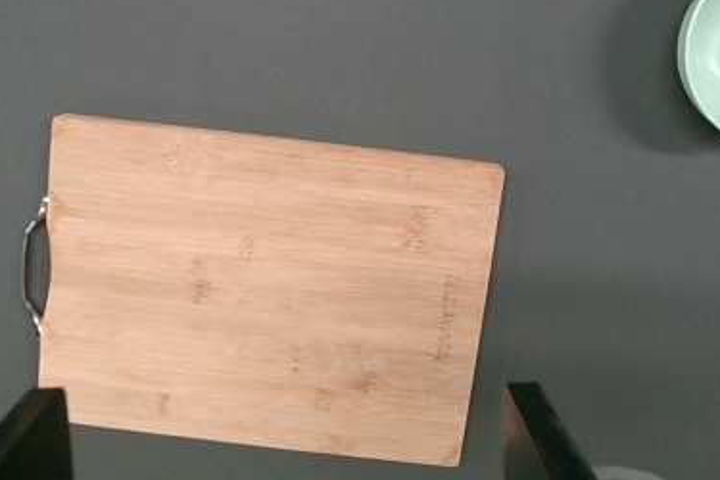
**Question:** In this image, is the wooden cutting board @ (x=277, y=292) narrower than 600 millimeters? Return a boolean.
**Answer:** true

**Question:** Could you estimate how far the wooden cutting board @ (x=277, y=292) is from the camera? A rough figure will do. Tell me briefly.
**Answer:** About 555 millimeters.

